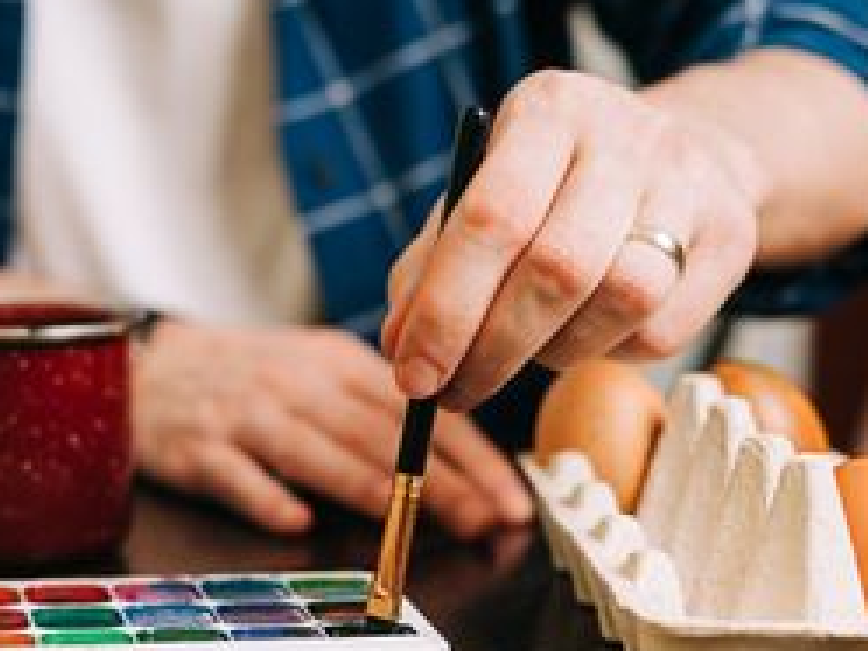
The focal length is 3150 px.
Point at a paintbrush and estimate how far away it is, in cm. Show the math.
Location: (421, 411)
Edges: (383, 617), (474, 110)
Size in the image = √((474 − 383)² + (617 − 110)²) = 515 px
True size ≈ 16.1 cm
Depth = focal length × true size ÷ size in the image = 3150 × 16.1 ÷ 515 = 98.5 cm
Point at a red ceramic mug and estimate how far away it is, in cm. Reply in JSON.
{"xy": [8, 428], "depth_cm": 107.8}
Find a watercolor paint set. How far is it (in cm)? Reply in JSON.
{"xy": [5, 635], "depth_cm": 95.5}
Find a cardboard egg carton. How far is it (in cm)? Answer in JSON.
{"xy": [771, 586], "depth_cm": 91.7}
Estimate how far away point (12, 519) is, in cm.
107.5
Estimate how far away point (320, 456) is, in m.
1.203
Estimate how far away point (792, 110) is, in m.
1.275
